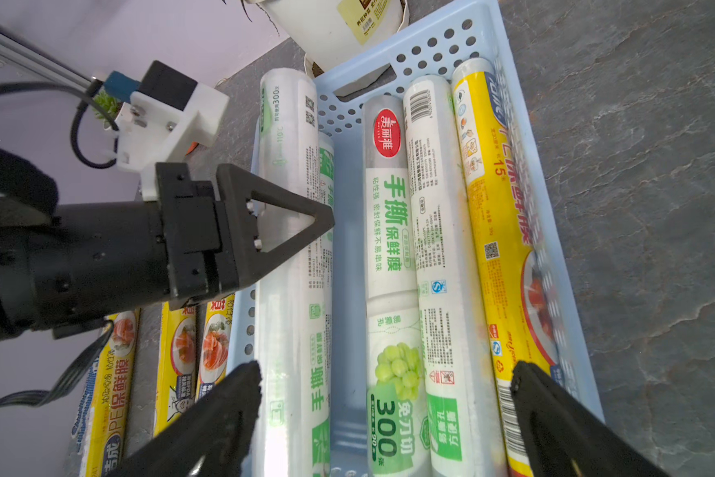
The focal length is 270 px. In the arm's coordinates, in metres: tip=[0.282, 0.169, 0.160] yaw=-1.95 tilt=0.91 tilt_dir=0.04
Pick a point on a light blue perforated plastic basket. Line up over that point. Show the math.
Light blue perforated plastic basket: at (461, 32)
Going straight down, the gripper lands at: (455, 359)
Offset right in the image: about 0.028 m
Offset up in the image: about 0.234 m
Image right, in the arm's axes = (cos(yaw), sin(yaw)) = (cos(-1.95), sin(-1.95)) = (-0.370, -0.929)
Image up, in the arm's axes = (-sin(yaw), cos(yaw)) = (0.929, -0.370)
Move = offset right * image right + offset up * image up = 0.028 * (-0.370, -0.929) + 0.234 * (0.929, -0.370) = (0.207, -0.113) m
Target = tip + move = (0.282, 0.169) + (0.207, -0.113) = (0.489, 0.056) m
Length of the move = sqrt(0.207^2 + (-0.113)^2) = 0.236 m
Lined up to begin with (within 0.02 m)? 0.236 >= 0.02, so no
